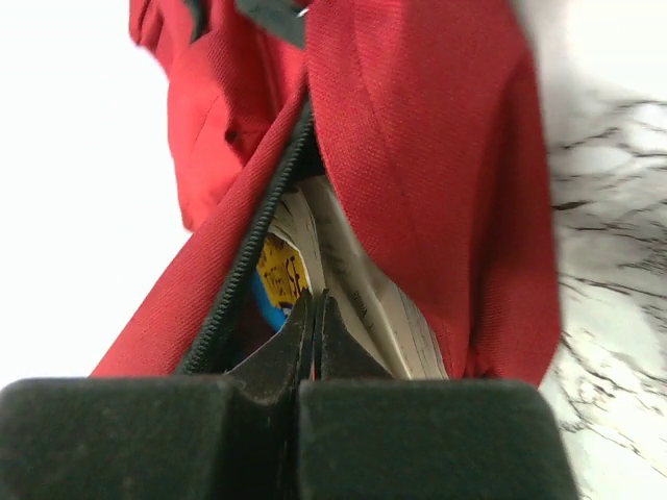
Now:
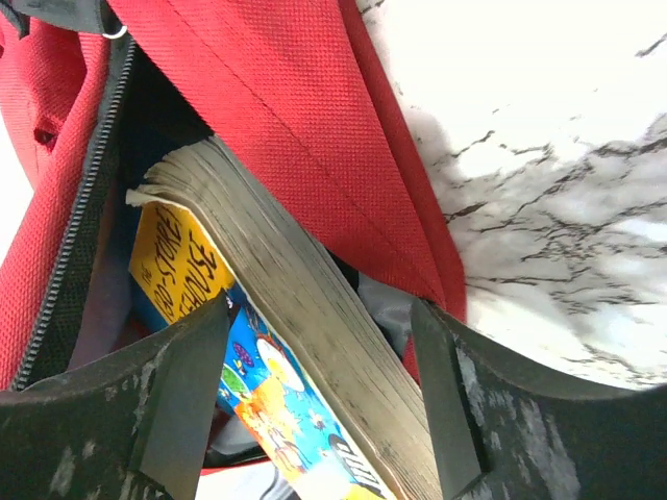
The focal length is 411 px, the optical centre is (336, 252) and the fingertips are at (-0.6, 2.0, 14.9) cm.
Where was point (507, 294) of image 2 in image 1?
[593, 297]
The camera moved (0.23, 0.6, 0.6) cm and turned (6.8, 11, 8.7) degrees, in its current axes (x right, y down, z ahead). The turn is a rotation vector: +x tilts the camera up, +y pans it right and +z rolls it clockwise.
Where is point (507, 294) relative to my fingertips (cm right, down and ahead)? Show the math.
In image 1: (593, 297)
Lens distortion: small
Without the rotation = (593, 297) rotated by (-6.8, -11, -8.7) degrees = (504, 310)
Parallax in y = 310 − 294 = 16 px
Pixels from centre = 310 − 252 = 58 px
Depth = (focal length × move down − pixels from centre × move ahead) / parallax = (411 × 0.6 − 58 × 0.6) / 16 = (246.6 − 34.8) / 16 = 211.8 / 16 = 13.2 cm
Right of the camera = (x − centre x) × depth / focal length = (507 − 336) × 13.2 / 411 = 5.5 cm
Down from the camera = (y − centre y) × depth / focal length = (294 − 252) × 13.2 / 411 = 1.3 cm
Offset = (right, down, depth) − fingertips = (5.5, 1.3, 13.2) − (-0.6, 2.0, 14.9) = (6.1, -0.7, -1.7) cm
Would the fingertips close on that exact spot? no
